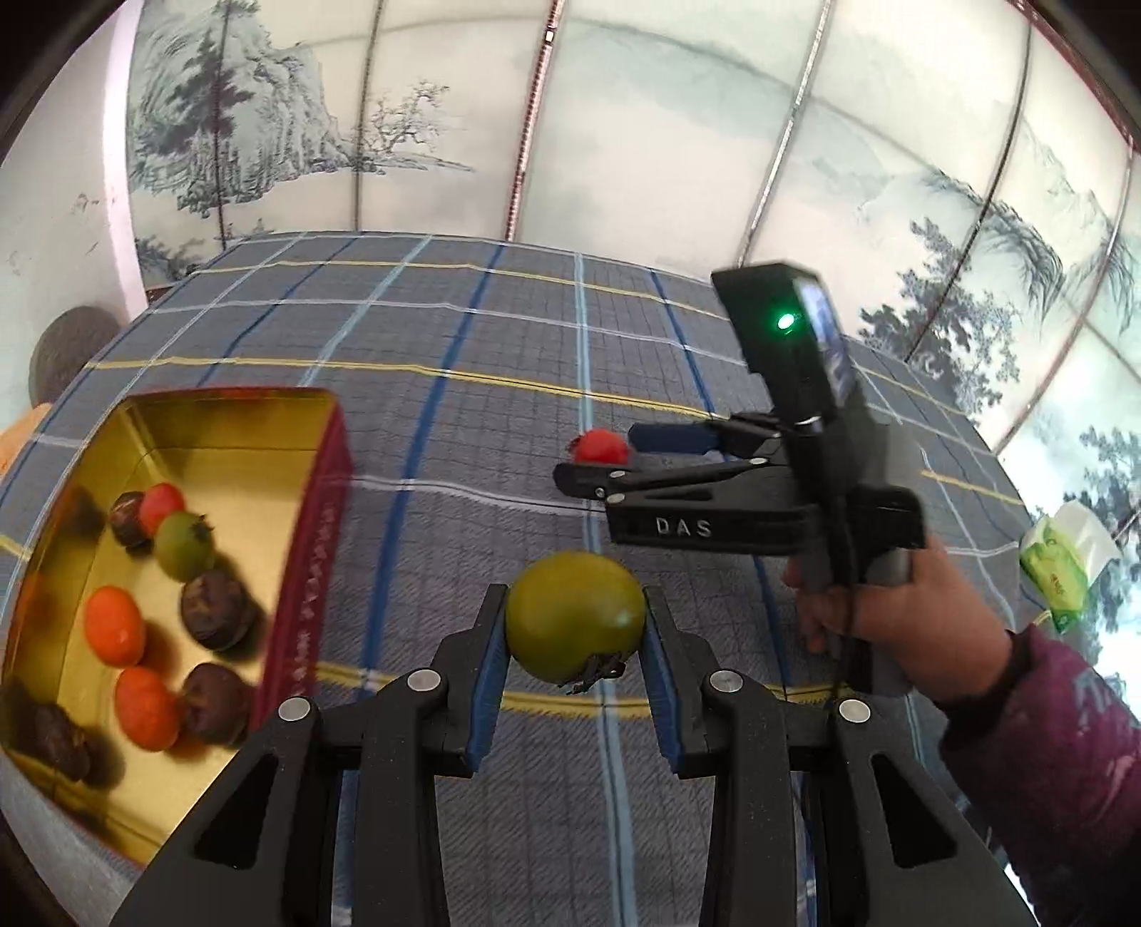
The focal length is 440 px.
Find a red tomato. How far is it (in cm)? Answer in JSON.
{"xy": [602, 447], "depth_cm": 24.9}
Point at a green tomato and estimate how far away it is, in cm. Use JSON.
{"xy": [574, 615], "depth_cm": 9.6}
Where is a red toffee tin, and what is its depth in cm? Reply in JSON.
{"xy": [314, 499], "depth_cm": 16.5}
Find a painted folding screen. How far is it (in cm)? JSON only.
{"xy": [642, 128], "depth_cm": 62.7}
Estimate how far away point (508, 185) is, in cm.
73.7
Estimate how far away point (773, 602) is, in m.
0.23
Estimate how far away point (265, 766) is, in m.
0.05
